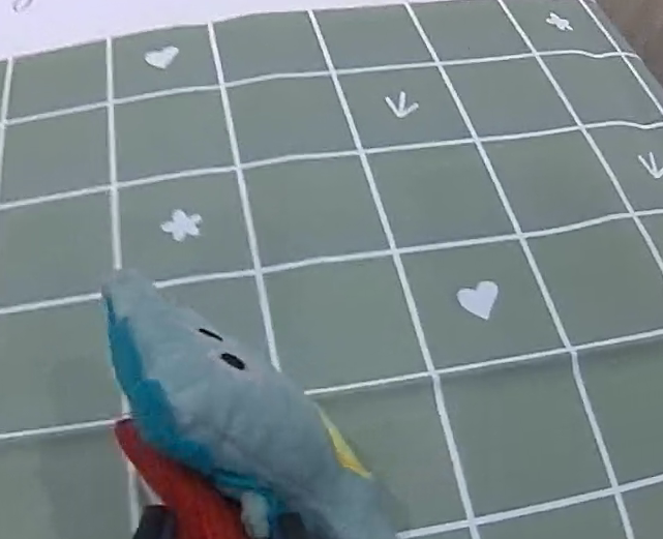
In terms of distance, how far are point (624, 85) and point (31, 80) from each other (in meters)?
0.258

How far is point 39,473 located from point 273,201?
12.2 cm

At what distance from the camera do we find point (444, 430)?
0.221 metres

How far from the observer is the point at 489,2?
0.354 m

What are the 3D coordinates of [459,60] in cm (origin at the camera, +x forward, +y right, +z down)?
(32.4, 5.6, -9.0)

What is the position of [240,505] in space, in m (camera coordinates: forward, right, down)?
(0.133, -0.016, 0.042)

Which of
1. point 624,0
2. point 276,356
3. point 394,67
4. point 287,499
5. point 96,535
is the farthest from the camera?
point 624,0

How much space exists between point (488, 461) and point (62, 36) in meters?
0.260

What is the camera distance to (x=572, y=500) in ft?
0.686

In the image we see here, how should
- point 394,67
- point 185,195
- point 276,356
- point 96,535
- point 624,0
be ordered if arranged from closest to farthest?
point 96,535 → point 276,356 → point 185,195 → point 394,67 → point 624,0

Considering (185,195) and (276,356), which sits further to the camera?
(185,195)

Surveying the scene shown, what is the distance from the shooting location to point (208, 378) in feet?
0.448

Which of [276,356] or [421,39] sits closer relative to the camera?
[276,356]

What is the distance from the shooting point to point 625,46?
33.9 centimetres

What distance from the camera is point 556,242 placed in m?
0.265

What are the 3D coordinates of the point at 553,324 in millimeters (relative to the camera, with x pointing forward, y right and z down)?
(245, 72, 17)

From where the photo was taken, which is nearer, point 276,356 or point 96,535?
point 96,535

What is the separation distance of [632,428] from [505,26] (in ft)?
0.654

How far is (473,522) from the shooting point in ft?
0.671

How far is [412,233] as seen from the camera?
265mm

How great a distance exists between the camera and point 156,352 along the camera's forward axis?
0.456 ft

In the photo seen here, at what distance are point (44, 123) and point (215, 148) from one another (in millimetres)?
73

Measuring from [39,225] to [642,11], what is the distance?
442 millimetres
